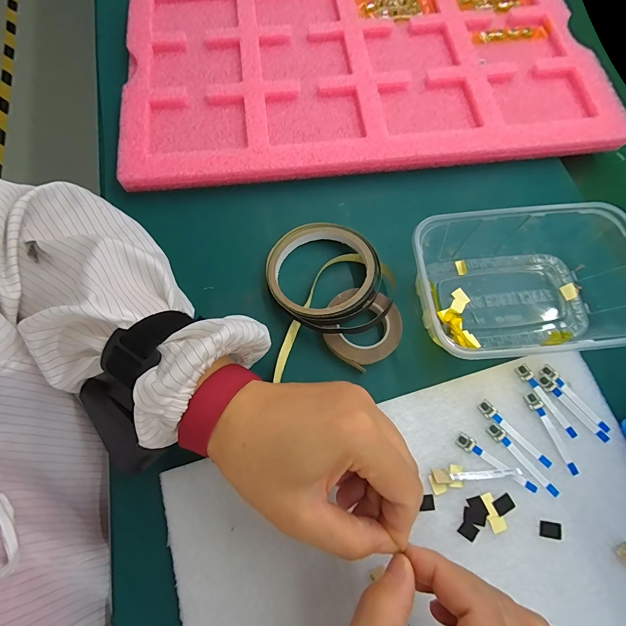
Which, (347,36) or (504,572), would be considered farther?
(347,36)

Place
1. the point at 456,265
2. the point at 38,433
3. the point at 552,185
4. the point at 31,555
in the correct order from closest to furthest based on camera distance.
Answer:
1. the point at 31,555
2. the point at 38,433
3. the point at 456,265
4. the point at 552,185

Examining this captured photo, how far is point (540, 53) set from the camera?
406 millimetres

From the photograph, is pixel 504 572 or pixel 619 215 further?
pixel 619 215

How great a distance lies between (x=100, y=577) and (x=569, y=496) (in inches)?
12.85

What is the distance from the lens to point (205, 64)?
37.7 centimetres

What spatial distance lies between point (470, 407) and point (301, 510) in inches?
6.36

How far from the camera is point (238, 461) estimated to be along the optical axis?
17.2 centimetres

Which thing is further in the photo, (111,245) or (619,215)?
(619,215)

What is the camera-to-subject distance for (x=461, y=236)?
0.978ft

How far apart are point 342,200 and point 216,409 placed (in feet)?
0.781

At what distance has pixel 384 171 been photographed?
1.158 feet

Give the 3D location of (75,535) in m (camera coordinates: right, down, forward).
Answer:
(-0.153, 0.144, 0.209)

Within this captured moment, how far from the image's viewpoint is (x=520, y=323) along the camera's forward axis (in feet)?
0.996

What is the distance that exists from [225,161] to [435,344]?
0.248m

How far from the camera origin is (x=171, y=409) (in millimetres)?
180

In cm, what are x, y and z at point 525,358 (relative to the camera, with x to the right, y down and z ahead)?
(16.6, 3.7, 28.3)

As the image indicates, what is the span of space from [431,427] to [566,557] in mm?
115

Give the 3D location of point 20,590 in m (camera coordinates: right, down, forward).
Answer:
(-0.160, 0.152, 0.175)

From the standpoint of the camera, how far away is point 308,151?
1.089ft

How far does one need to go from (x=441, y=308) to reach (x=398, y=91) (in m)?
0.242

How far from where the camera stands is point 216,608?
210 mm

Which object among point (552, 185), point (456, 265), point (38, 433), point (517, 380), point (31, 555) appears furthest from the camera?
point (552, 185)
